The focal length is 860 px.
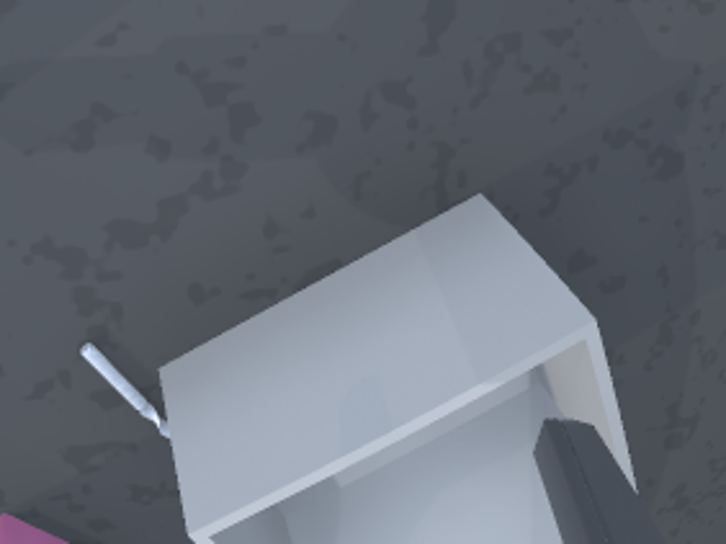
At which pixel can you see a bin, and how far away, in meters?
(366, 393), 0.185 meters

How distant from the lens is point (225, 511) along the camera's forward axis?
0.174 meters

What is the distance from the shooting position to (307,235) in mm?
215

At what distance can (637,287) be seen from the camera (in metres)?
0.259

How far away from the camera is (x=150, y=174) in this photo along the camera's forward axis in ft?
0.636

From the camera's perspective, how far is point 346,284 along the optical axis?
0.217m

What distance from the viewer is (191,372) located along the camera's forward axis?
0.215 meters

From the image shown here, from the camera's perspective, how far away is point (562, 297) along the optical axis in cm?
18.3

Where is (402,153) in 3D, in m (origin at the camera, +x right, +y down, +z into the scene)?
(0.010, -0.029, 0.211)

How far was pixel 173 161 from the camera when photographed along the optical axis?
0.194 meters
